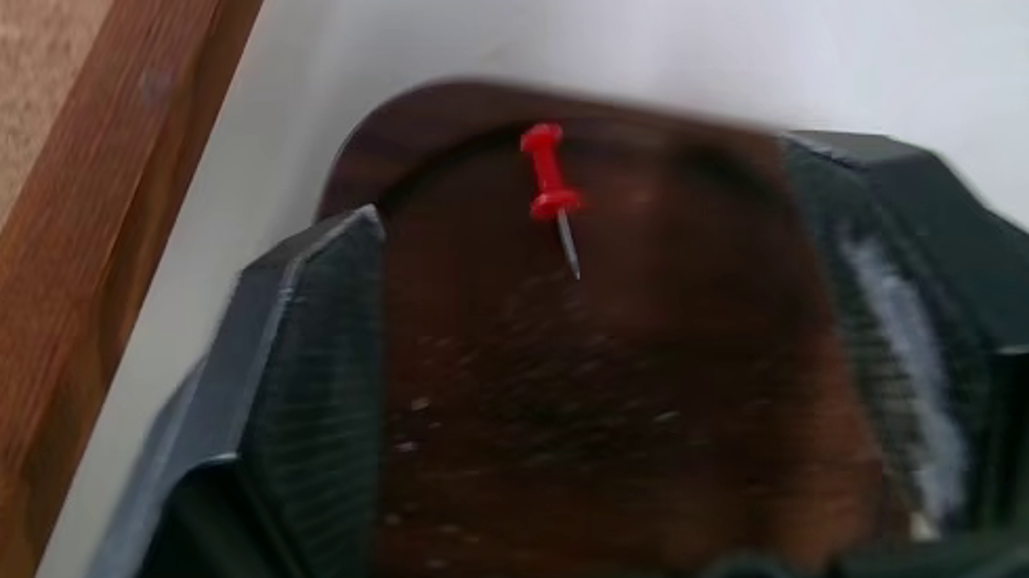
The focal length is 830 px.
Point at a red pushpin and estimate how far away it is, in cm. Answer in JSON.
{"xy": [549, 186], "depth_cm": 13.7}
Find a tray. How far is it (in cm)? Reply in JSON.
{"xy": [584, 381], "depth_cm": 12.4}
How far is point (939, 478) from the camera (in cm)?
6.9
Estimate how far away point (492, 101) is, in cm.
14.5
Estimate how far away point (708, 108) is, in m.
0.15
